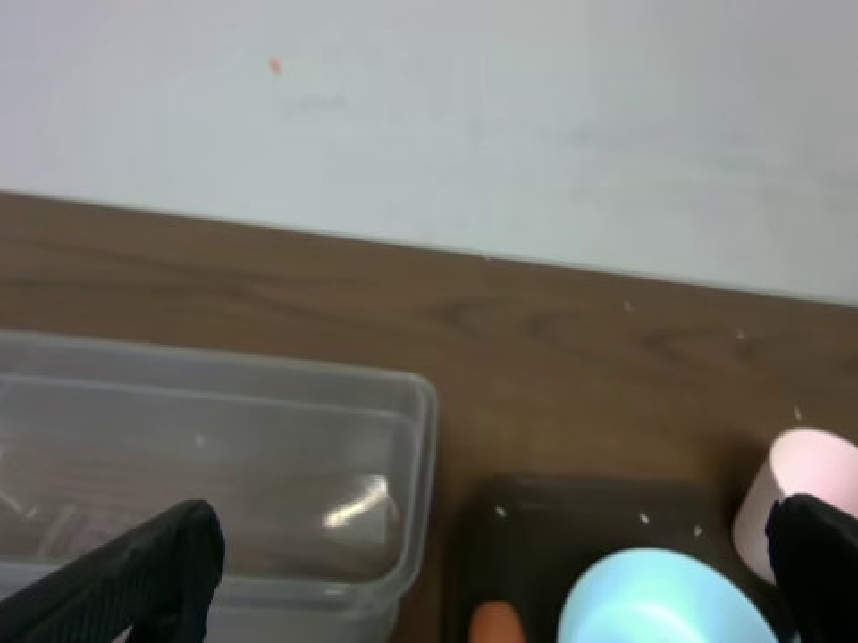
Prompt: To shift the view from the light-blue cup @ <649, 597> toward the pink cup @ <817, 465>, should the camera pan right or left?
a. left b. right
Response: b. right

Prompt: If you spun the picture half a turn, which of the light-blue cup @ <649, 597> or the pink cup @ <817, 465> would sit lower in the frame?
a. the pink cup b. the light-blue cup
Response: a. the pink cup

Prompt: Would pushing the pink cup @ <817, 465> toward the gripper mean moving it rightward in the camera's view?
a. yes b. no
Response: b. no

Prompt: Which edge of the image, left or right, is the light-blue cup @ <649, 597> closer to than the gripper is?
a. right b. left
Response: a. right

